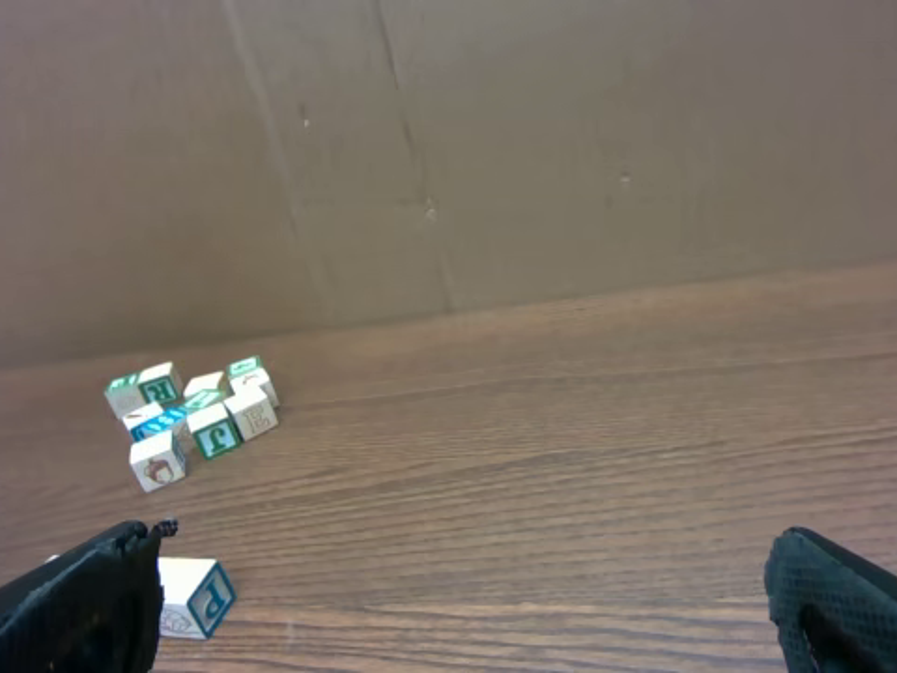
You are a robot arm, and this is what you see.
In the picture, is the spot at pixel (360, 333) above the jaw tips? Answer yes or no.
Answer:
Yes
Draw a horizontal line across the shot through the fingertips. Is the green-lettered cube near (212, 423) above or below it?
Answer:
Above
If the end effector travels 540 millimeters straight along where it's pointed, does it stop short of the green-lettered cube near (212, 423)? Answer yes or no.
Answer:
No
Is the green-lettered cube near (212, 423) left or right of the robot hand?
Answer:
Left
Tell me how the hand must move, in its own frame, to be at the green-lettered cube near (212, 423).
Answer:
214 millimeters left, 193 millimeters down, 334 millimeters forward
